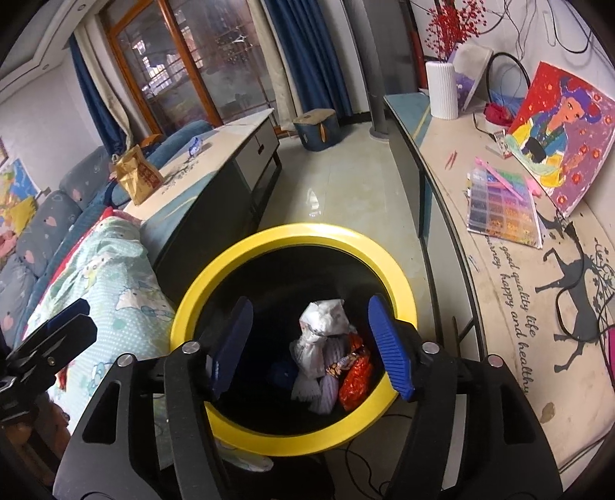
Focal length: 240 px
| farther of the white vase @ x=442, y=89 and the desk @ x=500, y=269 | white vase |
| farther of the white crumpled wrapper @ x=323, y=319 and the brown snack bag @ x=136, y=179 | brown snack bag |
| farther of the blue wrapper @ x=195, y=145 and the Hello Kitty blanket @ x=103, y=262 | blue wrapper |
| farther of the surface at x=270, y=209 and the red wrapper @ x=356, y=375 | surface at x=270, y=209 |
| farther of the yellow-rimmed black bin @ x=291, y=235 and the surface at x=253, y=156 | surface at x=253, y=156 |
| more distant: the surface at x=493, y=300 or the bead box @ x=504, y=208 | bead box @ x=504, y=208 |
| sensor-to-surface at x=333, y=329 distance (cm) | 30 |
